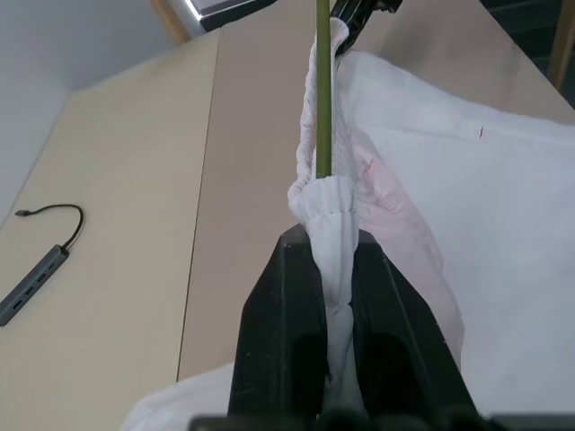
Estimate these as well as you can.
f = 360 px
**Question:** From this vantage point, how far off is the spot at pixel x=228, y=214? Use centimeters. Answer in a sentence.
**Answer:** In this image, the depth of the spot at pixel x=228, y=214 is roughly 39.3 centimeters.

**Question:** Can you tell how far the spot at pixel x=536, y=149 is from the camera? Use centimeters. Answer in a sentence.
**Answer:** Seen from the camera, the spot at pixel x=536, y=149 lies at a depth of 26.7 centimeters.

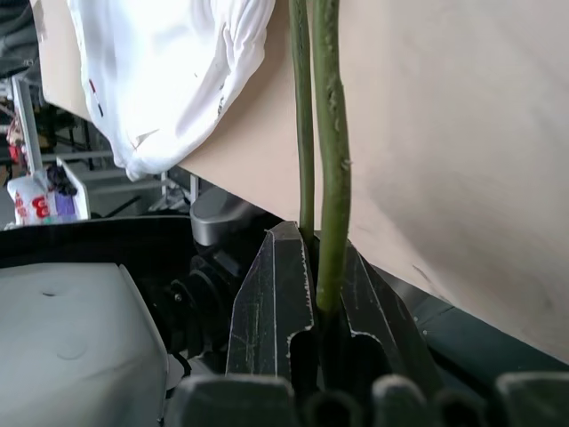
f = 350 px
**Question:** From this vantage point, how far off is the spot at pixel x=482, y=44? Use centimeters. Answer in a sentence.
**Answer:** In this image, the depth of the spot at pixel x=482, y=44 is roughly 10.1 centimeters.

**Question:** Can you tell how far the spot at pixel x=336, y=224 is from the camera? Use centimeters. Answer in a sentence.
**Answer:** Seen from the camera, the spot at pixel x=336, y=224 lies at a depth of 6.0 centimeters.

